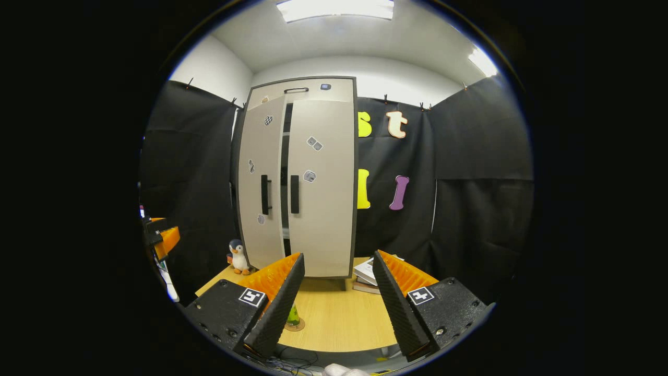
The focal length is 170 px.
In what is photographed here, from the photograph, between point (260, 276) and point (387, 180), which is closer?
point (260, 276)

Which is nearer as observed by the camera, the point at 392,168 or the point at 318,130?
the point at 318,130

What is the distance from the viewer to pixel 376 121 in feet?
3.728

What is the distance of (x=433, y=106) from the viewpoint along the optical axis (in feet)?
3.428

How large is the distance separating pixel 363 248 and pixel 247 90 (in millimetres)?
2294

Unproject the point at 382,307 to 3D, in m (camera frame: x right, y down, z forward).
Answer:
(0.194, 0.530, 0.488)

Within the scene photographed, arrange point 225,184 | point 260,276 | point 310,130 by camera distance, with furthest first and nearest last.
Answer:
point 225,184, point 310,130, point 260,276

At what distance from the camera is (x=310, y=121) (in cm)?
55.7

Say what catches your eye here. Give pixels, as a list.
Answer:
- green bottle (293, 316)

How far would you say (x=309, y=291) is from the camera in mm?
625

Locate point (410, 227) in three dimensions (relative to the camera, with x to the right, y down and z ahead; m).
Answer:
(0.569, 0.301, 1.116)

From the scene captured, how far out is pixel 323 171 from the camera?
1.882 ft

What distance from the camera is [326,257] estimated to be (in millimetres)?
598

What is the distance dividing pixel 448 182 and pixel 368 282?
91.4 centimetres

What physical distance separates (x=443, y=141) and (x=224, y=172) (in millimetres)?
1685

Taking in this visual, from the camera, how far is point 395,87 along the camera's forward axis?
119.2cm

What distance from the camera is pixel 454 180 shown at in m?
0.915

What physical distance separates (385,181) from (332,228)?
0.684 metres
